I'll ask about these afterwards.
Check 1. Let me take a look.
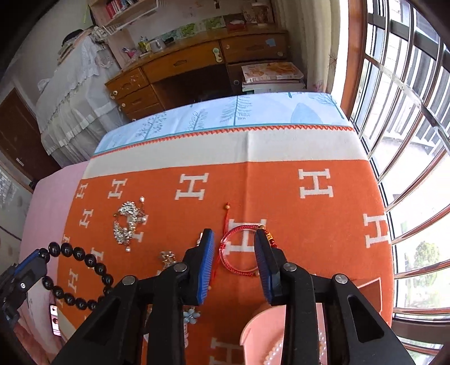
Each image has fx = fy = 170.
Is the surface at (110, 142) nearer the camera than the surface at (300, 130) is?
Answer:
no
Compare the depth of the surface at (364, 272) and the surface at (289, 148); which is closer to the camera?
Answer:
surface at (364, 272)
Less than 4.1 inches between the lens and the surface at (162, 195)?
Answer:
no
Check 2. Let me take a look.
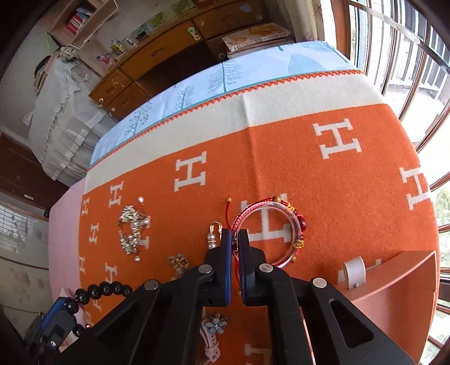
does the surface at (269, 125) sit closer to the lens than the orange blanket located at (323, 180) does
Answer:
no
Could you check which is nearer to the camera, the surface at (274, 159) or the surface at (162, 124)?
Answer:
surface at (274, 159)
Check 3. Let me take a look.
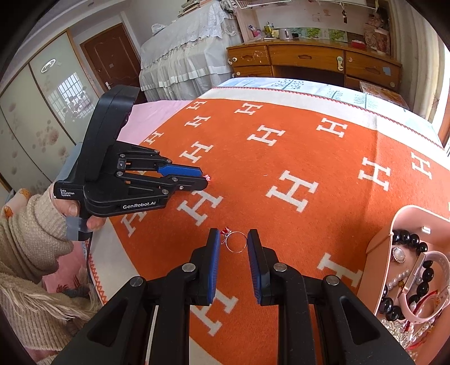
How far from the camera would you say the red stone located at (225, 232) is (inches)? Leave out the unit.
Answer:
7.0
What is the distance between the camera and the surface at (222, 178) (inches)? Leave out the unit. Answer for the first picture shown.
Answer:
9.5
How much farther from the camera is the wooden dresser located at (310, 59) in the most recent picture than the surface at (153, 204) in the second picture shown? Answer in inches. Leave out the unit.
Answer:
19.6
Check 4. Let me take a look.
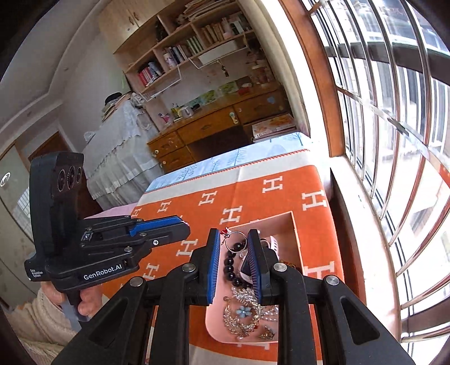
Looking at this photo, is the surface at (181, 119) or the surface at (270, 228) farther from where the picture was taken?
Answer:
surface at (181, 119)
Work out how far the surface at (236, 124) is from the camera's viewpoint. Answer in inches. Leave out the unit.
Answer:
44.7
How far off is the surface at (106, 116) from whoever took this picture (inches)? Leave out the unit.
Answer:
55.8
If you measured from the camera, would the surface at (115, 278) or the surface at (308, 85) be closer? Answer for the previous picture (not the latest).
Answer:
surface at (115, 278)
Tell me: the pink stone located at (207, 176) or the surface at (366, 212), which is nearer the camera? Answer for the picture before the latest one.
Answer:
surface at (366, 212)
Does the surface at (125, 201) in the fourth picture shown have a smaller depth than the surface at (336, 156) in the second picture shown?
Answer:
no
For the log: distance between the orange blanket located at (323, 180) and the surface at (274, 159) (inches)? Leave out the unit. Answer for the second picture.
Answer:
2.1
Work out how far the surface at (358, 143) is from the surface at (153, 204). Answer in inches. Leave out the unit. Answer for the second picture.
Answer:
10.1
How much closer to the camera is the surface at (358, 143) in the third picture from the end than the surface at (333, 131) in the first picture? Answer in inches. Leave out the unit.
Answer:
4.1
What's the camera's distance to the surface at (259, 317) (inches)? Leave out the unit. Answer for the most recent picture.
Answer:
7.1
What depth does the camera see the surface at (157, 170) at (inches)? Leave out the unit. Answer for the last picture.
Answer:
61.5
